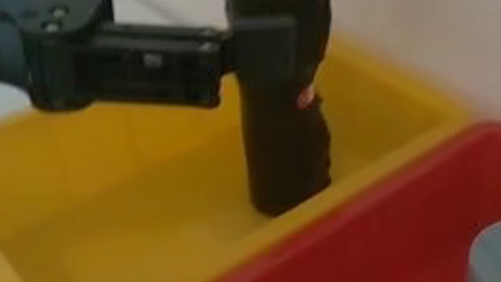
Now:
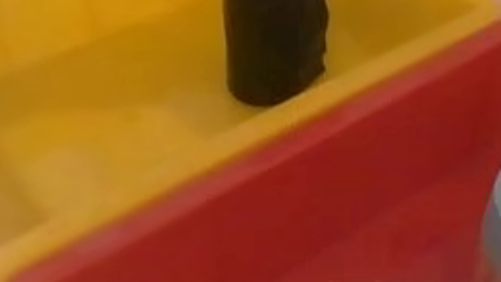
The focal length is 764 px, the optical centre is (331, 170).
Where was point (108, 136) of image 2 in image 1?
[155, 250]
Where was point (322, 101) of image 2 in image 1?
[326, 203]
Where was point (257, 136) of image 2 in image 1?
[275, 234]
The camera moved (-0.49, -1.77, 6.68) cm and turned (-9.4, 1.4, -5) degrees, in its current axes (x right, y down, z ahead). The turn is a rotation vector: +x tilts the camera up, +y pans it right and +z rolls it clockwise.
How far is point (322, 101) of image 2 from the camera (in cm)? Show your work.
In image 1: (326, 203)
Lens distortion: small
With the camera's turn undone = (326, 203) rotated by (9.4, -1.4, 5) degrees = (310, 76)
Shift in y = 76 − 101 = -25 px
Pixels from centre = 76 − 170 = -94 px
Depth = (focal length × move down − pixels from centre × move ahead) ÷ shift = (764 × (-1.77) − (-94) × 6.68) ÷ (-25) = (-1352.28 − (-627.92)) ÷ (-25) = -724.36 ÷ (-25) = 29.0 cm
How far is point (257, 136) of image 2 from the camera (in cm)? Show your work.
In image 1: (275, 234)
Lens distortion: small
With the camera's turn undone = (275, 234) rotated by (9.4, -1.4, 5) degrees = (256, 103)
Shift in y = 103 − 136 = -33 px
Pixels from centre = 103 − 170 = -67 px
Depth = (focal length × move down − pixels from centre × move ahead) ÷ shift = (764 × (-1.77) − (-67) × 6.68) ÷ (-33) = (-1352.28 − (-447.56)) ÷ (-33) = -904.72 ÷ (-33) = 27.4 cm
